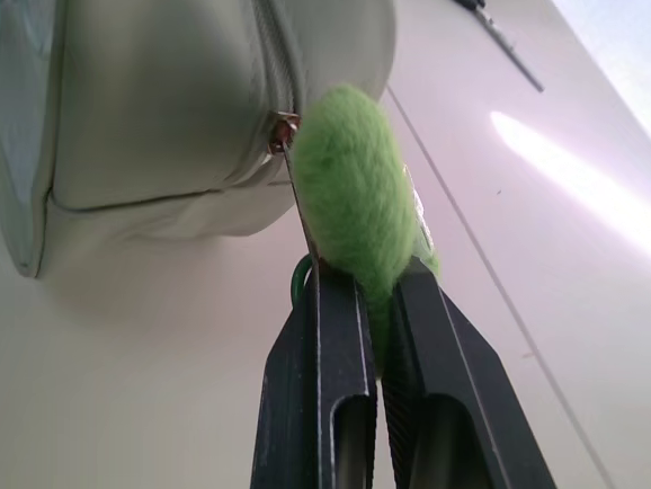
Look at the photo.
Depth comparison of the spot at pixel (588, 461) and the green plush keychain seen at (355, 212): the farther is the spot at pixel (588, 461).
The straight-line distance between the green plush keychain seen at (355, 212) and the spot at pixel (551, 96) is 50 centimetres.
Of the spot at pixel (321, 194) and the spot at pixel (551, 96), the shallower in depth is the spot at pixel (321, 194).
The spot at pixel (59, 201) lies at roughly 11 centimetres from the camera.
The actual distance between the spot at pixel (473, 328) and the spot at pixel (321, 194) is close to 3 centimetres.
